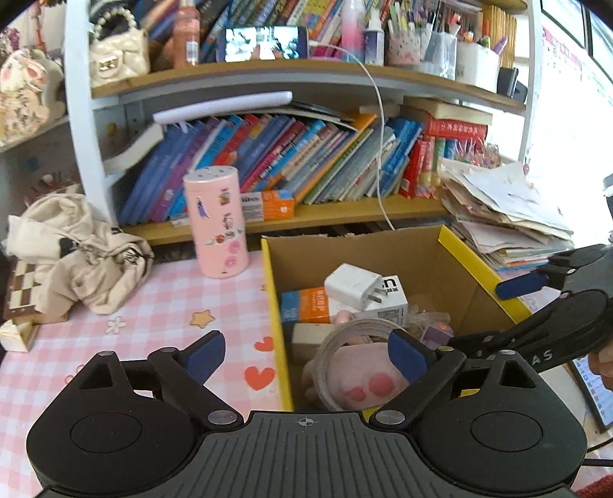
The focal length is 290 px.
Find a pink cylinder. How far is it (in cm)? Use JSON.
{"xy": [211, 189], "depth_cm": 36.7}
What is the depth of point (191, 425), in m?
0.05
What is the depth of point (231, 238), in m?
0.42
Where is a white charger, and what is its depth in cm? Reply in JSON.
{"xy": [354, 286], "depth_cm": 30.4}
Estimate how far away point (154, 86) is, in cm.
38.9
